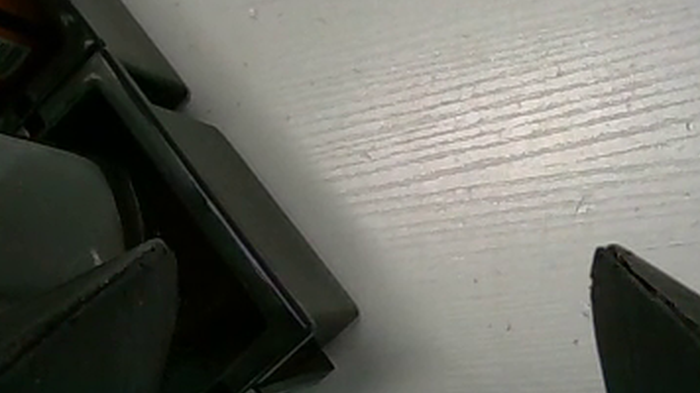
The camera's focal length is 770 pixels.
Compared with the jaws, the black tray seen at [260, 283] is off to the left.
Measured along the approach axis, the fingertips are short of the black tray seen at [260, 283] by 1.4 inches.
